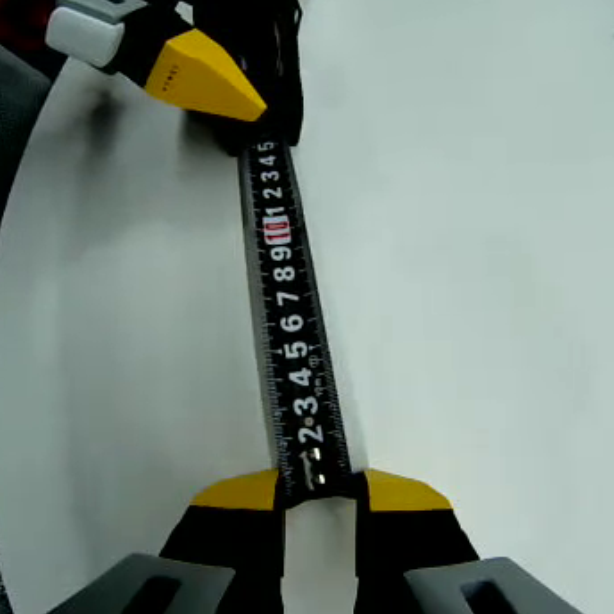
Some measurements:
[INFO] the black numbered blade breadth: 22mm
